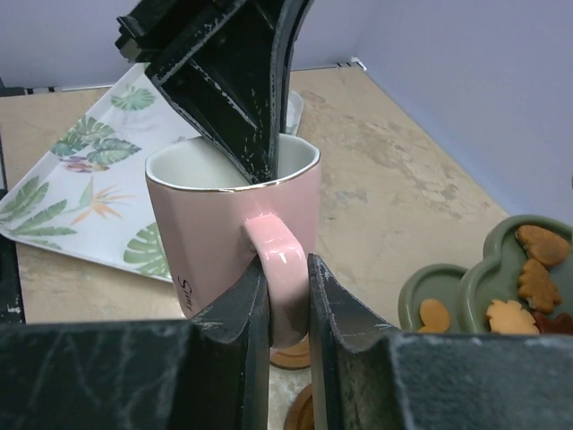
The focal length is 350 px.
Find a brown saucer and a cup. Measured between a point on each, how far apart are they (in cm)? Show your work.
Brown saucer: at (301, 414), depth ≈ 33.7 cm
Cup: at (218, 219), depth ≈ 13.5 cm
Difference in the image plane ≈ 19.0 cm
Depth difference = 33.7 - 13.5 = 20.2 cm
Distance = √(difference in the image plane² + depth difference²) = √(19.0² + 20.2²) = 27.7 cm
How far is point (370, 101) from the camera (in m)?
0.747
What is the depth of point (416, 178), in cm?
61.8
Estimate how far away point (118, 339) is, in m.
0.033
